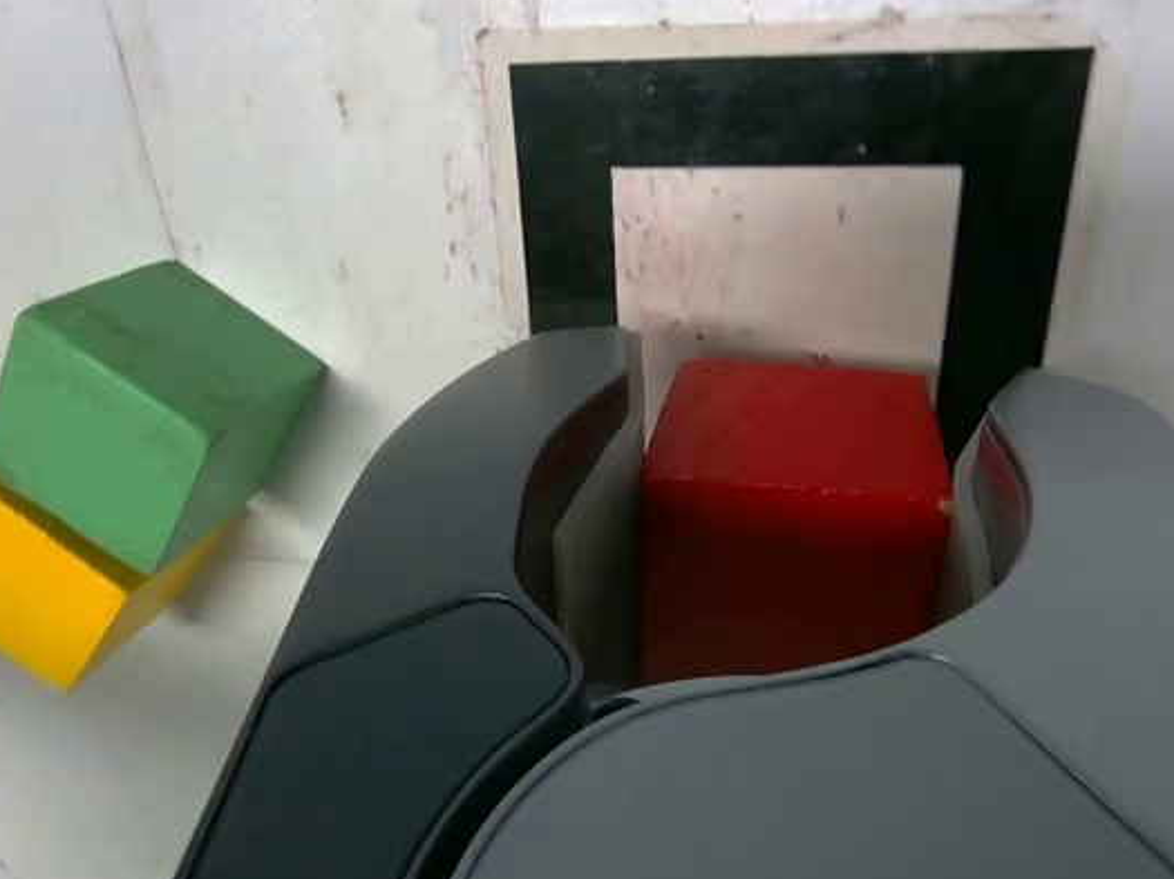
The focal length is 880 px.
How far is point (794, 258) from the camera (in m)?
0.158
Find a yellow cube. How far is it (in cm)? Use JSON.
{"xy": [7, 569], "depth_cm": 17.4}
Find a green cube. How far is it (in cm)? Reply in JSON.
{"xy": [153, 401], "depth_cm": 15.3}
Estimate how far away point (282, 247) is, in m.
0.177
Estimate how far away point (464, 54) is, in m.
0.154
